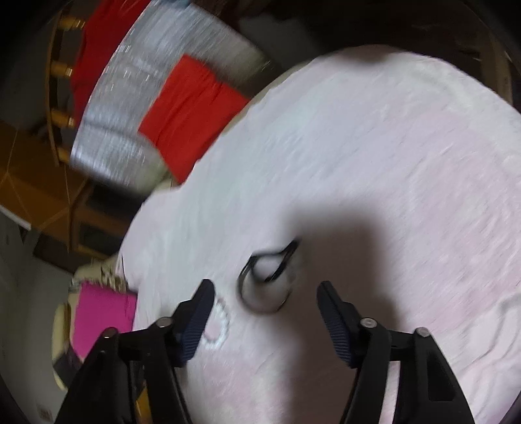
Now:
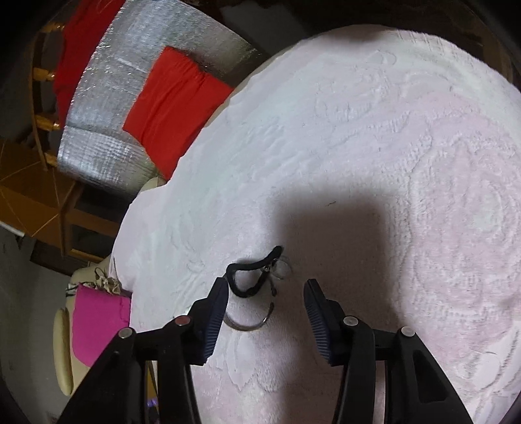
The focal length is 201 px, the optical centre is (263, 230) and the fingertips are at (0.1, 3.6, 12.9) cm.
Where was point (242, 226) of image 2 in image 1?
[261, 224]
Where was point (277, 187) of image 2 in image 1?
[294, 191]
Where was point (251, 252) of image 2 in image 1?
[270, 247]
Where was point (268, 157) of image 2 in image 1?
[287, 164]
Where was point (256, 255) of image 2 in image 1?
[274, 249]
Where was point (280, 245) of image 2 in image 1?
[296, 241]
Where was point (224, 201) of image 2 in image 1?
[244, 202]
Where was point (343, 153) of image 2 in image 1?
[352, 163]
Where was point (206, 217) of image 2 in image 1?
[226, 216]
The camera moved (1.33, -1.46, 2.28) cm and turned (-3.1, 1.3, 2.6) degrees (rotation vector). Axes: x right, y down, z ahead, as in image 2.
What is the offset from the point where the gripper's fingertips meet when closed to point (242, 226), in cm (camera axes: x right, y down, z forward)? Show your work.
Same point in image 1: (261, 224)
Lens distortion: small
Without the rotation = (261, 224) rotated by (3.1, -1.3, -2.6) degrees = (256, 213)
Disparity in x = 256 - 242 = 14 px
Pixels from centre = 256 - 263 = -7 px
Depth = (focal length * move right - pixels from centre * move ahead) / disparity = (201 * 1.33 - (-7) * 2.28) / 14 = (267.33 - (-15.96)) / 14 = 283.29 / 14 = 20.2 cm
Right of the camera = (x - centre x) * depth / focal length = (242 - 263) * 20.2 / 201 = -2.1 cm
Down from the camera = (y - centre y) * depth / focal length = (226 - 230) * 20.2 / 201 = -0.4 cm
From the fingertips = (right, down, depth) - fingertips = (-2.1, -0.4, 20.2) - (0.1, 3.6, 12.9) = (-2.2, -4.0, 7.3) cm
Would the fingertips close on that exact spot? no
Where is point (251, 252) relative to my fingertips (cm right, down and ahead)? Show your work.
Same point in image 1: (270, 247)
Lens distortion: small
Without the rotation = (270, 247) rotated by (3.1, -1.3, -2.6) degrees = (266, 236)
Disparity in y = 236 - 252 = -16 px
Pixels from centre = 236 - 230 = 6 px
Depth = (focal length * move down - pixels from centre * move ahead) / disparity = (201 * (-1.46) - 6 * 2.28) / (-16) = (-293.46 - 13.68) / (-16) = -307.14 / (-16) = 19.2 cm
Right of the camera = (x - centre x) * depth / focal length = (251 - 263) * 19.2 / 201 = -1.1 cm
Down from the camera = (y - centre y) * depth / focal length = (252 - 230) * 19.2 / 201 = 2.1 cm
From the fingertips = (right, down, depth) - fingertips = (-1.1, 2.1, 19.2) - (0.1, 3.6, 12.9) = (-1.2, -1.5, 6.3) cm
Would the fingertips close on that exact spot? no
